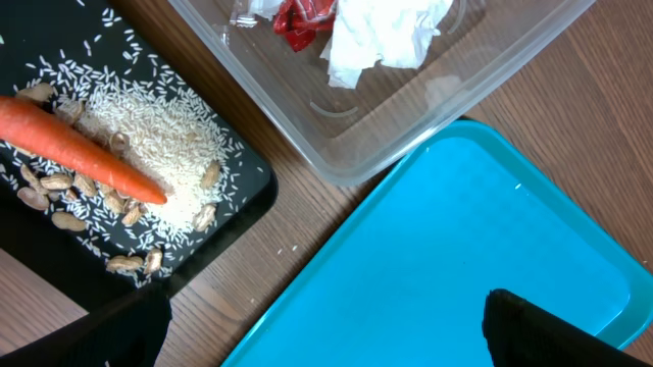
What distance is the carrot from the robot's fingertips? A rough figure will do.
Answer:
Something like 0.25 m.
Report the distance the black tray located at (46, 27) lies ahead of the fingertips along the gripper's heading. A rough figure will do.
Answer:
Roughly 0.19 m.
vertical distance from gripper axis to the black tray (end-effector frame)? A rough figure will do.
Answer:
Just 0.07 m up.
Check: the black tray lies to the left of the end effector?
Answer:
Yes
